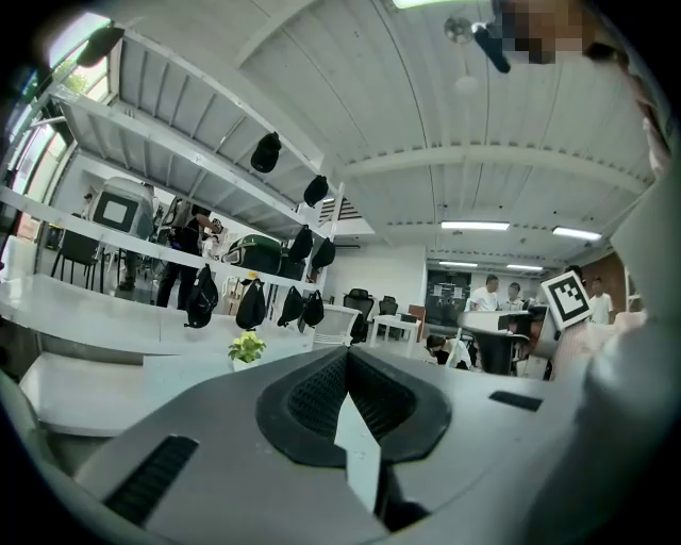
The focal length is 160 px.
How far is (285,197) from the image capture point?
1.576m

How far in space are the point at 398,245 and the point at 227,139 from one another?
4.745 m

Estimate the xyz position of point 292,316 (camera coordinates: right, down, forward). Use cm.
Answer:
(-31.1, 28.5, 94.1)

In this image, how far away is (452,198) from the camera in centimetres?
238.1

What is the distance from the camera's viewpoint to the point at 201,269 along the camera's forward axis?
0.551m

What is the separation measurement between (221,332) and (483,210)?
4016 millimetres

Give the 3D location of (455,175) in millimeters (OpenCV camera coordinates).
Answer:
(1660, -1402, 1866)

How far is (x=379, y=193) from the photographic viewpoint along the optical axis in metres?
2.808

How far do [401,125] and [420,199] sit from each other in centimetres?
154.6

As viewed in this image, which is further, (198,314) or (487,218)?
(487,218)

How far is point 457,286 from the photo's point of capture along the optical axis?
16.162ft

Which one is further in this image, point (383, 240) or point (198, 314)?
point (383, 240)

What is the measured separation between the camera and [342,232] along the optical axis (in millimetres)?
4746

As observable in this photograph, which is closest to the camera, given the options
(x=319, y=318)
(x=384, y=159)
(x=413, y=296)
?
(x=319, y=318)

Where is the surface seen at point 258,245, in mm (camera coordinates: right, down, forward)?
(-529, -157, 929)

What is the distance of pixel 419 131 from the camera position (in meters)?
1.419

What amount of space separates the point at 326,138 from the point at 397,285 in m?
4.023

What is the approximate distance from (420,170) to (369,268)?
332.7 cm

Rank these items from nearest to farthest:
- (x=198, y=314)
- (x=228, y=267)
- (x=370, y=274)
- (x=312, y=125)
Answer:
(x=198, y=314) < (x=228, y=267) < (x=312, y=125) < (x=370, y=274)

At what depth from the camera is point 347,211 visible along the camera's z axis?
476.6 cm

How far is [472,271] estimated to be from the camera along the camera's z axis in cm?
471.0

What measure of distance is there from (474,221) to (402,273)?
261.7cm

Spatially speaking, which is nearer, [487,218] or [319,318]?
[319,318]
